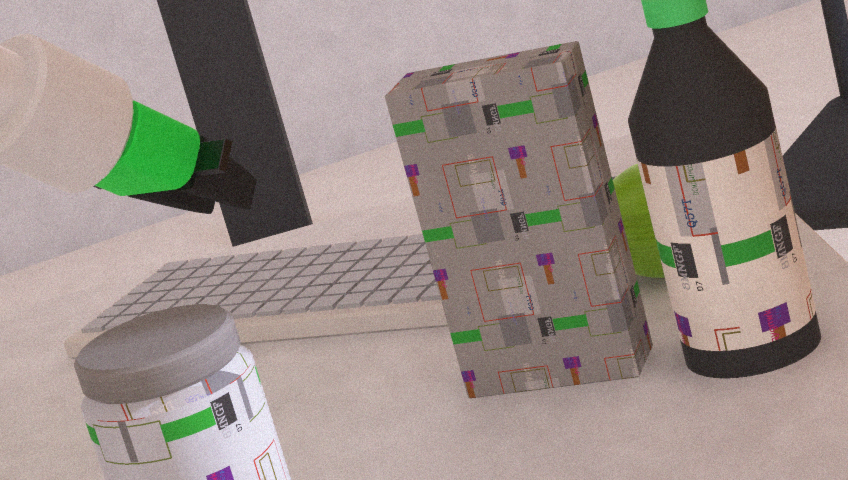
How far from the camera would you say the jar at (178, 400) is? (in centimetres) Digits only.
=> 78.0
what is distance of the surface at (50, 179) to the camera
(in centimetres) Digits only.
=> 105.2
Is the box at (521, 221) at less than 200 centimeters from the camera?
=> yes
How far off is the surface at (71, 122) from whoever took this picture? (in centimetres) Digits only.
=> 102.8
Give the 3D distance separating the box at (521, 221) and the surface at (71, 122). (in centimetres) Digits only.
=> 23.8
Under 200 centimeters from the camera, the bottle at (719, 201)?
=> yes
